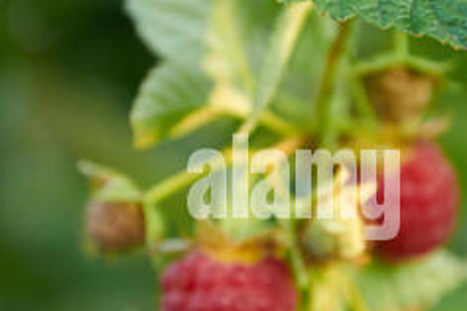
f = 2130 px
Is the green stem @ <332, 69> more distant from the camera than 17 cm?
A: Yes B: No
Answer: A
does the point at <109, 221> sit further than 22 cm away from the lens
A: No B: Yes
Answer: B
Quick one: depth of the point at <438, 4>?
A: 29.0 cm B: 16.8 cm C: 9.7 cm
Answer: A
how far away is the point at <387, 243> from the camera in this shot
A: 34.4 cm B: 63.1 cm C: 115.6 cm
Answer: A
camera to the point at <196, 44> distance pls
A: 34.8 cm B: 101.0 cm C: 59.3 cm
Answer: A
